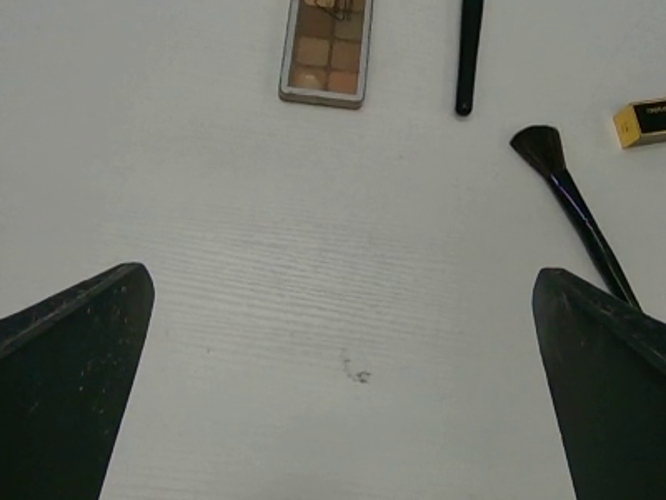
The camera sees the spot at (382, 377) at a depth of 36 cm.
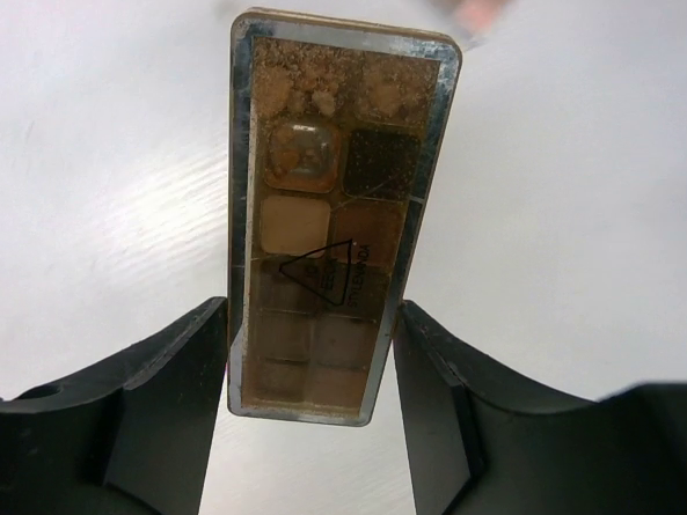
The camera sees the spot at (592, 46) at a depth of 28 cm.
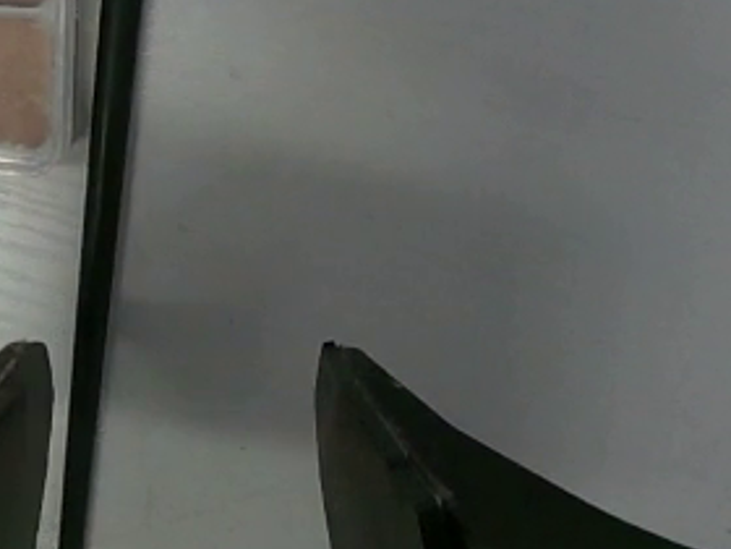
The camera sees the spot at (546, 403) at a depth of 18 cm.
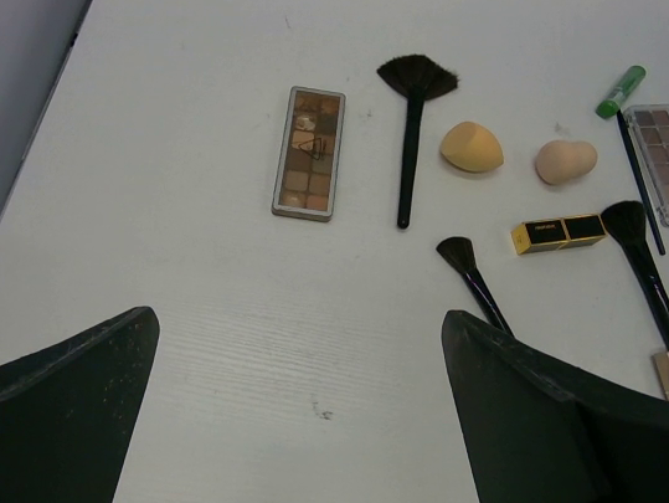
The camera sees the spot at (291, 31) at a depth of 48 cm.
